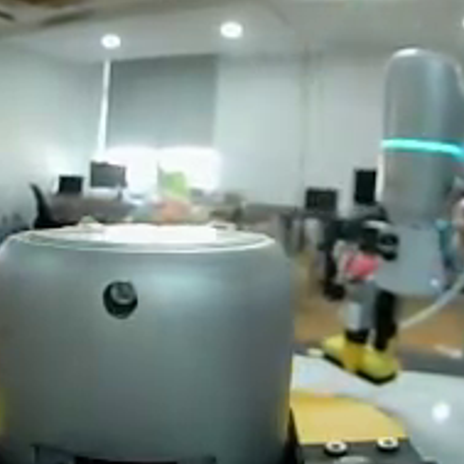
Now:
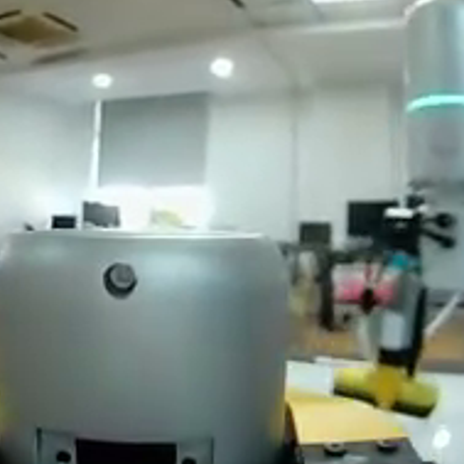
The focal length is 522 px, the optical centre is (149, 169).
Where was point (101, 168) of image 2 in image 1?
[110, 128]
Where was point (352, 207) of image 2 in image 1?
[358, 175]
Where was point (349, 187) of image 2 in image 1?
[358, 153]
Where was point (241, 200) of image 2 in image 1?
[250, 162]
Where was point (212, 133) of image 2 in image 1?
[221, 95]
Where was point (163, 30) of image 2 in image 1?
out of view
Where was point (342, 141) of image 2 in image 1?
[351, 107]
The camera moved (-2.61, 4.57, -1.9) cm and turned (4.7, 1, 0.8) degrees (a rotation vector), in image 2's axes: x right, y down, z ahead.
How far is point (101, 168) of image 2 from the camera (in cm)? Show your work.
Same point in image 1: (110, 128)
Lens distortion: small
With the camera's turn undone = (110, 128) rotated by (-4.7, -1, -0.8) degrees = (101, 171)
Disparity in y = 171 − 168 = 3 px, too small to triangulate
Depth ≈ 637.6 cm
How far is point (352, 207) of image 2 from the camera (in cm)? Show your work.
Same point in image 1: (358, 175)
Lens distortion: too large to triangulate
Depth ≈ 487.3 cm
